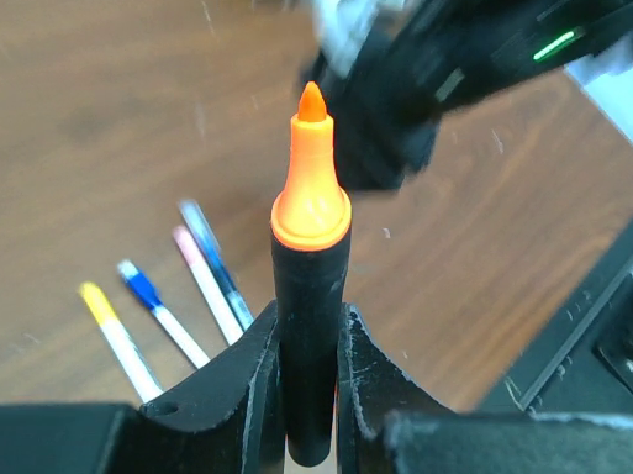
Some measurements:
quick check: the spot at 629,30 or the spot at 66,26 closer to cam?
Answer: The spot at 629,30 is the nearer one.
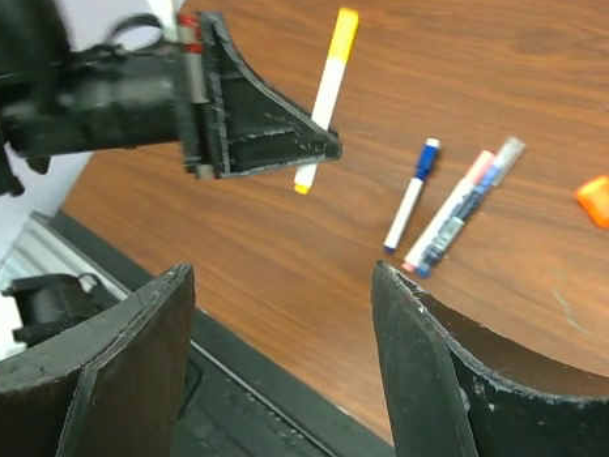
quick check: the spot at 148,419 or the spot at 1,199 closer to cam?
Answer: The spot at 148,419 is the nearer one.
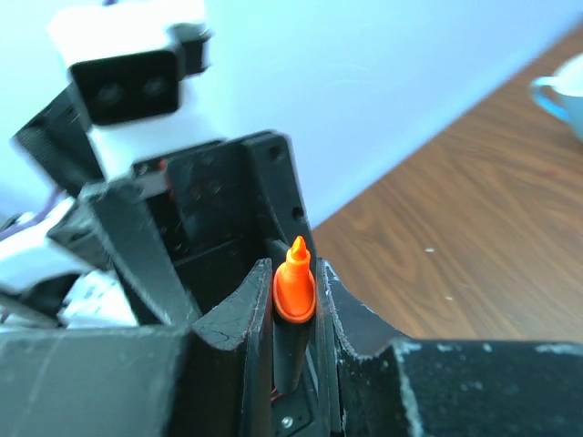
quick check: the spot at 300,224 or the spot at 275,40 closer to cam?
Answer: The spot at 300,224 is the nearer one.
